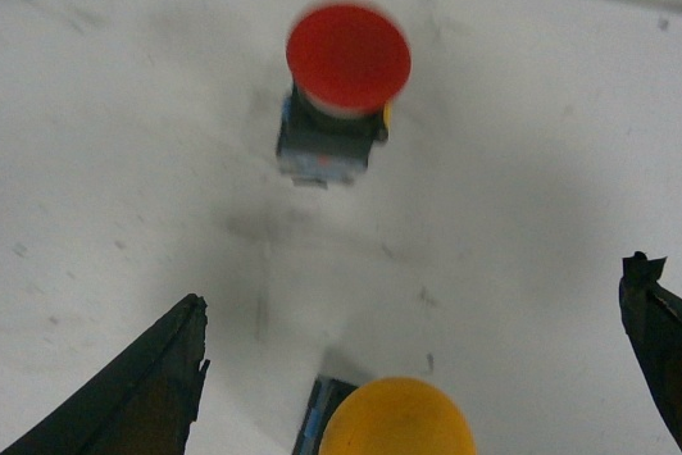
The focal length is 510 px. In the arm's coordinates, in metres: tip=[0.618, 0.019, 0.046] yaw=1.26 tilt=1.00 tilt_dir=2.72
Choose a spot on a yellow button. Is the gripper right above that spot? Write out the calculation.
Yellow button: pixel (391, 432)
Spot straight below the gripper: (325, 361)
Offset right in the image ≈ 0.006 m
Offset up in the image ≈ -0.024 m
Image right, in the arm's axes = (cos(yaw), sin(yaw)) = (cos(1.26), sin(1.26)) = (0.306, 0.952)
Image up, in the arm's axes = (-sin(yaw), cos(yaw)) = (-0.952, 0.306)
Move = offset right · image right + offset up · image up = 0.006 · (0.306, 0.952) + (-0.024) · (-0.952, 0.306) = (0.025, -0.002) m
Goal = tip + move = (0.618, 0.019) + (0.025, -0.002) = (0.643, 0.017) m
Length of the move = √(0.025² + (-0.002)²) = 0.025 m
Lined up (within 0.02 m)? 0.025 ≥ 0.02, so no
